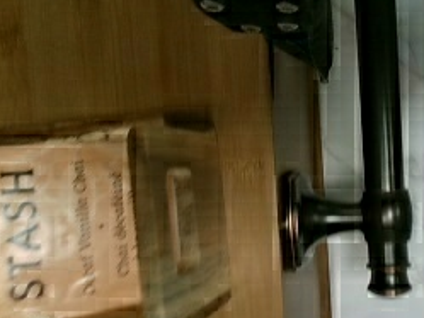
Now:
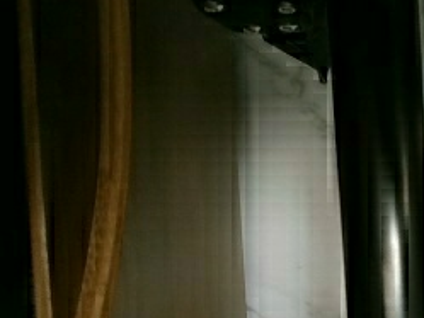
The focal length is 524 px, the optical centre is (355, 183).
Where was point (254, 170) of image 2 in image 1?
[339, 79]
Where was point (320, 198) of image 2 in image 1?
hidden
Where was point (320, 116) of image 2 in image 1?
hidden
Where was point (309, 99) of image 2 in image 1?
hidden
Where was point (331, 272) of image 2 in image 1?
hidden
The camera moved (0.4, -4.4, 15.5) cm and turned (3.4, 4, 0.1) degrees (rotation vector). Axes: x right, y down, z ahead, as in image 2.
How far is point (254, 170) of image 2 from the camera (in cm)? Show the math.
Match in image 1: (339, 79)
Lens distortion: small
With the camera's turn undone = (339, 79) rotated by (-3.4, -4, -0.1) degrees = (302, 111)
Shift in y = 111 − 170 = -59 px
Pixels from centre = 111 − 183 = -72 px
Depth = (focal length × move down − pixels from centre × move ahead) / shift = (524 × (-4.4) − (-72) × 15.5) / (-59) = (-2305.6 − (-1116)) / (-59) = -1189.6 / (-59) = 20.2 cm
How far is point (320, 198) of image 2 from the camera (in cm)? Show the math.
Match in image 1: hidden, so can't triangulate
Depth by eye ≈ 20.3 cm
